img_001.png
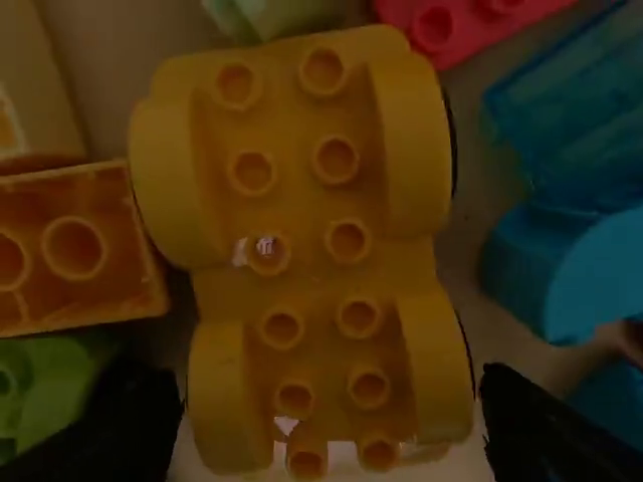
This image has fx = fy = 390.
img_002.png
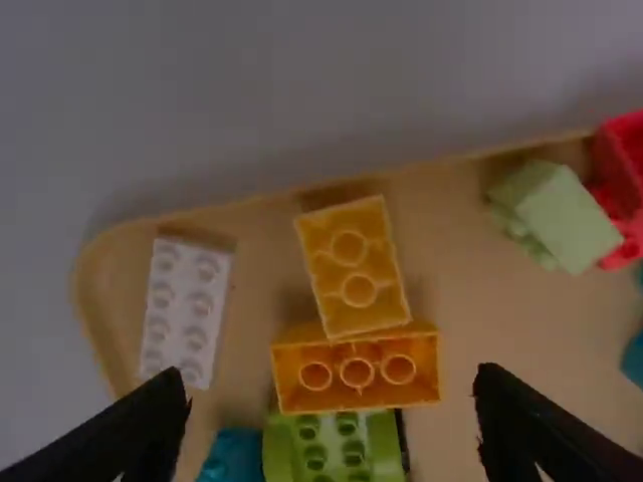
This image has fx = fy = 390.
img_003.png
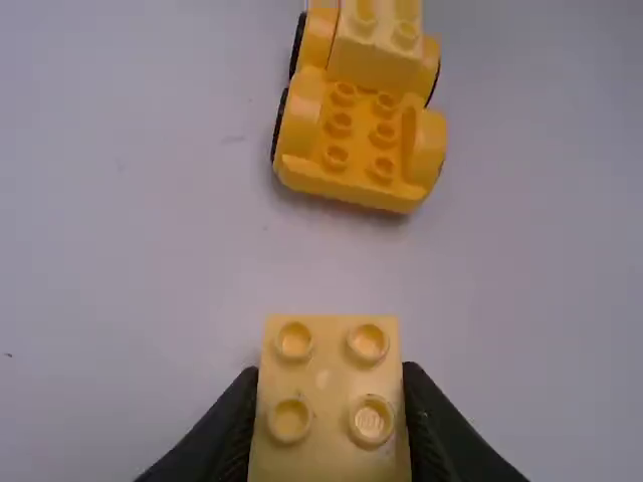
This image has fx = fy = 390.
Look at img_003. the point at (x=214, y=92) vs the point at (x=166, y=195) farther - The point at (x=214, y=92)
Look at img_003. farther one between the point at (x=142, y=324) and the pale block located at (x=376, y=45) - The pale block located at (x=376, y=45)
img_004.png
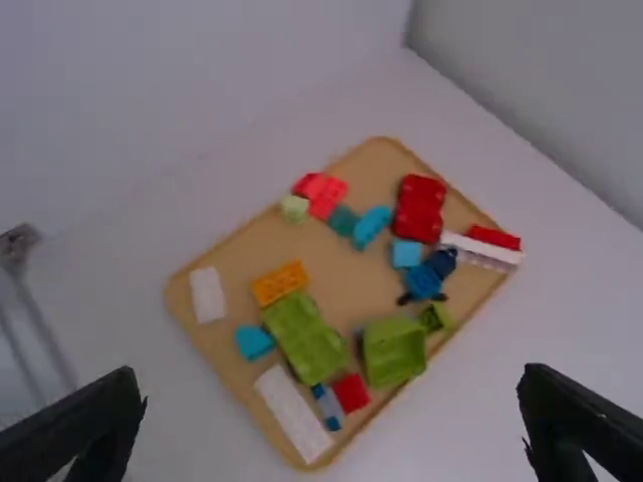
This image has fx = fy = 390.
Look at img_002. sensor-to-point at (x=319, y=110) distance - 6.1 inches
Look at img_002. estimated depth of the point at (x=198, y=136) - 6.2 inches
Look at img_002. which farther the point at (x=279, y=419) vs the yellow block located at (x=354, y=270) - The point at (x=279, y=419)
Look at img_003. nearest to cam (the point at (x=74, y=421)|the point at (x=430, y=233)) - The point at (x=74, y=421)
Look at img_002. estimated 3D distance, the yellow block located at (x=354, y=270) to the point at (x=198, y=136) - 3.3 inches
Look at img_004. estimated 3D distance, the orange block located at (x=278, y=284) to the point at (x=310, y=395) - 4.9 inches
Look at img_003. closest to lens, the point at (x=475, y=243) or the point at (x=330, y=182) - The point at (x=330, y=182)
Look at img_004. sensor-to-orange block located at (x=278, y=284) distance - 17.5 inches
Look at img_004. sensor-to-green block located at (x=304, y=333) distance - 16.5 inches
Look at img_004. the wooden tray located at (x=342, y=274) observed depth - 18.8 inches
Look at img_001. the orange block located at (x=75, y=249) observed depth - 3.2 inches
